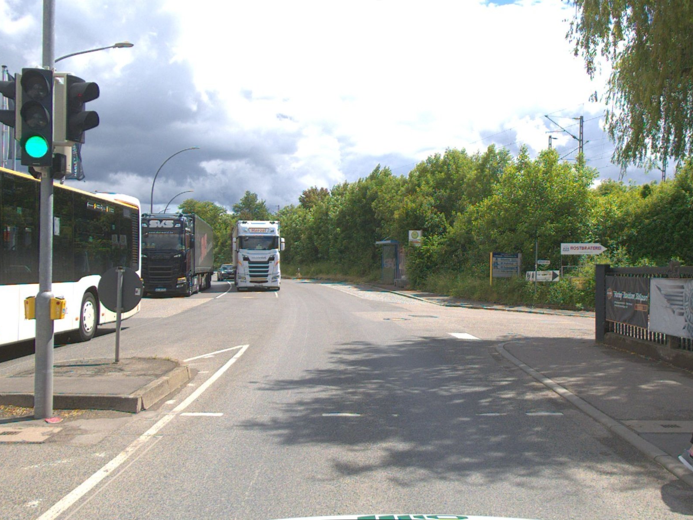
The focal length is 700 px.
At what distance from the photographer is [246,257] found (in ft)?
133

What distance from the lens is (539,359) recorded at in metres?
10.7

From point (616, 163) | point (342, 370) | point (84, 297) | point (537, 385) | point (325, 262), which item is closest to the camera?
point (537, 385)

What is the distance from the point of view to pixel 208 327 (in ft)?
56.5

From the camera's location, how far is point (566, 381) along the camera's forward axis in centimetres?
873

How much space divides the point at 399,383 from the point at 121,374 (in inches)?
134

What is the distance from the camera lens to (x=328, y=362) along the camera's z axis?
35.7ft

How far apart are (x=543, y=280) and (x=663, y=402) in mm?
23295

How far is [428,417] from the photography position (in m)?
6.93

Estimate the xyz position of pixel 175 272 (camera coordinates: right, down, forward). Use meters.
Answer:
(-8.17, 0.58, 33.83)

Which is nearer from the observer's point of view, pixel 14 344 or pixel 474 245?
pixel 14 344

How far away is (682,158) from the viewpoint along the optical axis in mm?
16943

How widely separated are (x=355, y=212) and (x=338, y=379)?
51.7 m

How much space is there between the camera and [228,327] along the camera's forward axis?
56.7ft

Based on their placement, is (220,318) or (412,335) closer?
(412,335)

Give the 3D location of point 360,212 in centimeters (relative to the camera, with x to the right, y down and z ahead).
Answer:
(115, -375, 5854)

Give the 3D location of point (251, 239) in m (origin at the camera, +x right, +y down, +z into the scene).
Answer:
(-5.72, -1.19, 42.50)

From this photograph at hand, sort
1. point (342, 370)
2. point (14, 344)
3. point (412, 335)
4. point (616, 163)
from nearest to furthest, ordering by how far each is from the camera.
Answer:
1. point (342, 370)
2. point (14, 344)
3. point (412, 335)
4. point (616, 163)

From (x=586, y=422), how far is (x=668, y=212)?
27.9 m

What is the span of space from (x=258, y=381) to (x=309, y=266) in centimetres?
6898

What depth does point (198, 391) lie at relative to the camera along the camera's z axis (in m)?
8.40

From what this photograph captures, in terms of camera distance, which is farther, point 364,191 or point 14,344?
point 364,191

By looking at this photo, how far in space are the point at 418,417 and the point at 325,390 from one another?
6.01 feet
